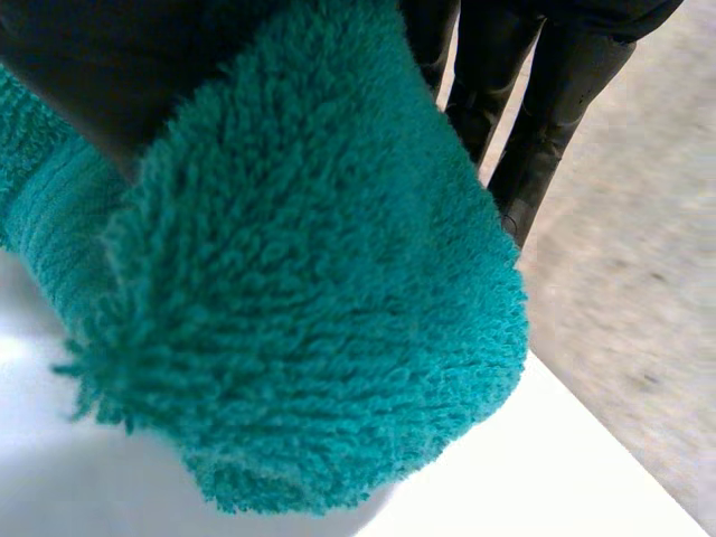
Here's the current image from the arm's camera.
(1) So how far away from us is the point at (606, 141) in this picture in centimeters?
Solution: 54.3 cm
(2) What distance separates the point at (564, 222) from the point at (629, 225) in centimeters?
Solution: 7.2 cm
(3) Camera distance of the point at (693, 86) in centimeters?
Solution: 49.9 cm
